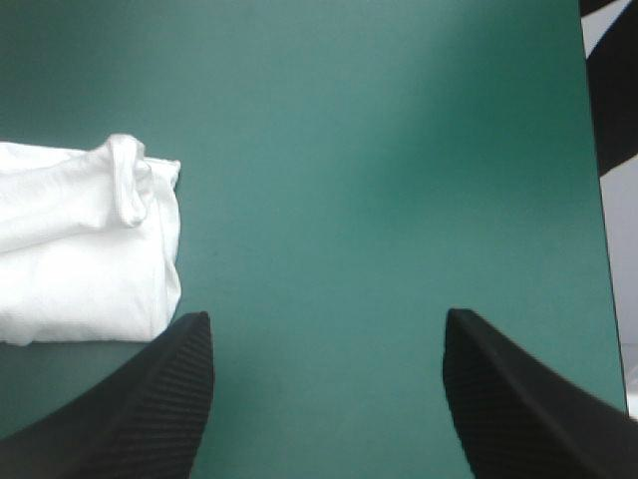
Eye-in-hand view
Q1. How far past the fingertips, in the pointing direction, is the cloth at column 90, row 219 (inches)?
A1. Only counting the approach direction, the cloth at column 90, row 219 is forward of the fingertip plane by 9 inches.

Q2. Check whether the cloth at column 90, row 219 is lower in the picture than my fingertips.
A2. No.

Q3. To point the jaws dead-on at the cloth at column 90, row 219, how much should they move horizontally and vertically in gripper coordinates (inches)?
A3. The in-plane displacement from the gripper axis to the cloth at column 90, row 219 amounts to 6 inches to the left and 2 inches down.

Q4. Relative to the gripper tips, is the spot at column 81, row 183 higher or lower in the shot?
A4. The spot at column 81, row 183 is higher in the shot.

